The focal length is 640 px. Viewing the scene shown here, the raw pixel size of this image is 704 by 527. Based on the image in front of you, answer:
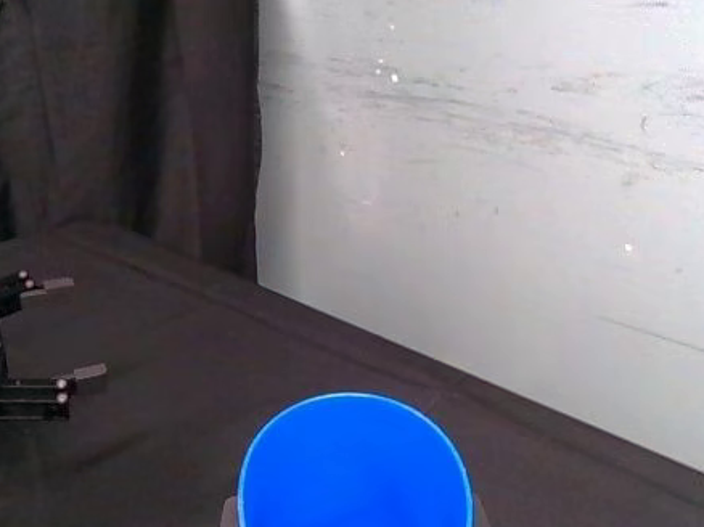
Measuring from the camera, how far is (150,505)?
396mm

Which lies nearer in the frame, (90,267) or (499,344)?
(90,267)

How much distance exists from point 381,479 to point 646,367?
622mm

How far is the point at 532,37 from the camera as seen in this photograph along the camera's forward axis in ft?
2.280

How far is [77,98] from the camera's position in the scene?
791 mm

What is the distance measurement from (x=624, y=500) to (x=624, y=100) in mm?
405

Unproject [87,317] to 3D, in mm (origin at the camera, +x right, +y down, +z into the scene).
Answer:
(-264, 53, 613)

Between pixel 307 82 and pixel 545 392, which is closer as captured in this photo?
pixel 545 392

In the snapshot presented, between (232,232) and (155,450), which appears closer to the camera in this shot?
(155,450)

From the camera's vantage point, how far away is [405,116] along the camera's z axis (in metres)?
0.824

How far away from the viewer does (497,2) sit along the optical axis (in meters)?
0.707

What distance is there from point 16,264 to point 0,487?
1.262 ft

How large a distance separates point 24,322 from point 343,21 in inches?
21.17

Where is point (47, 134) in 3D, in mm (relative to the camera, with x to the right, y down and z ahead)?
(-387, -164, 794)

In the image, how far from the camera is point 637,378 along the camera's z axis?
0.725 meters

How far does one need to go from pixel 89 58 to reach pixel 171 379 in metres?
0.466

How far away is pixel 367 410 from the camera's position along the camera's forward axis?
0.569 feet

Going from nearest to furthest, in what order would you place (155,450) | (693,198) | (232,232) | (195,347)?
(155,450)
(195,347)
(693,198)
(232,232)

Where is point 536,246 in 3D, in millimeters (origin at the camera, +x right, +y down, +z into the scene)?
(214, -18, 758)

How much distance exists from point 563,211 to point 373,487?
0.602m

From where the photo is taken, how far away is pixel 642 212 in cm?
67.2

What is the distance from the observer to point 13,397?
1.087 ft

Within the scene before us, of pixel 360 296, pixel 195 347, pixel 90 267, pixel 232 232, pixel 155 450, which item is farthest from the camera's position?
pixel 360 296
